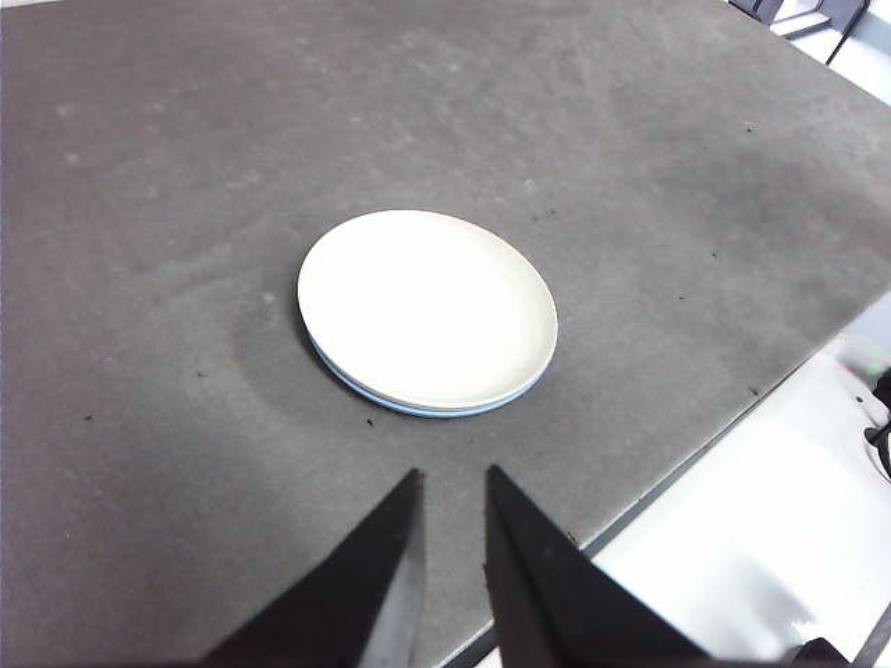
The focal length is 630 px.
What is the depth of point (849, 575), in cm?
44.1
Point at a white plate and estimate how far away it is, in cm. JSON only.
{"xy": [425, 309], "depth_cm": 50.8}
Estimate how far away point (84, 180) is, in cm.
54.0
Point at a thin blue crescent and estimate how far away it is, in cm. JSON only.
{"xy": [366, 394], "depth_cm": 45.4}
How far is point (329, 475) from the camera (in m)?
0.419
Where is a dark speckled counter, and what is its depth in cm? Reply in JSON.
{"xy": [167, 209], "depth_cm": 53.6}
